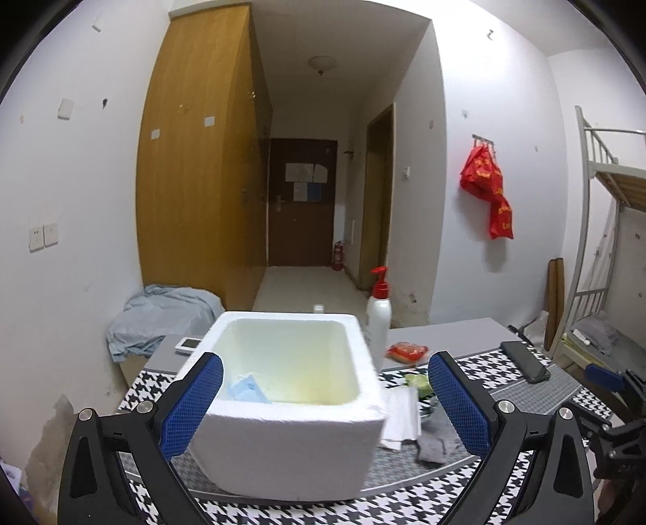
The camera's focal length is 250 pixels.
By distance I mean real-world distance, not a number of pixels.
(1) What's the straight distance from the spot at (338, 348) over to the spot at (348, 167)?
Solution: They're about 373.6 cm apart.
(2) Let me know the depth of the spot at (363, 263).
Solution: Looks like 298.4 cm.
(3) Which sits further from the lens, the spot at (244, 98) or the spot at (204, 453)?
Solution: The spot at (244, 98) is the more distant one.
